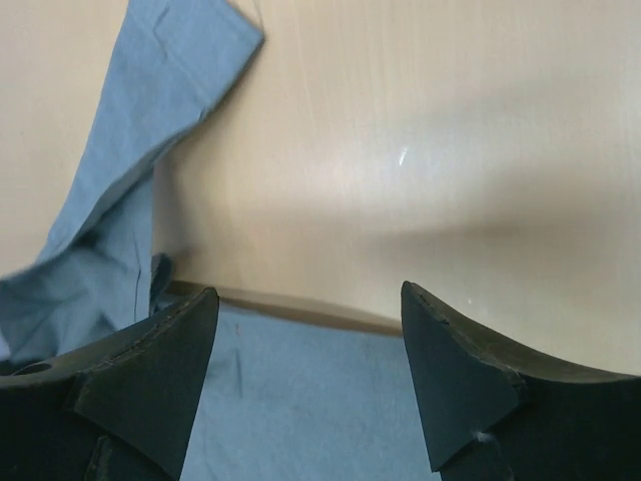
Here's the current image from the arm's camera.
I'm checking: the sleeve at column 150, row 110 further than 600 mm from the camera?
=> no
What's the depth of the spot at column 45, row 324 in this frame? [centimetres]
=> 34.6 cm
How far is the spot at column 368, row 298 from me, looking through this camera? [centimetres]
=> 21.2 cm
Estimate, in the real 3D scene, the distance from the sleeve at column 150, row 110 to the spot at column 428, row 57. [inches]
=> 7.4 in
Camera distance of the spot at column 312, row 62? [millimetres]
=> 201 mm
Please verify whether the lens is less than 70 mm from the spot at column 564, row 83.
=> no
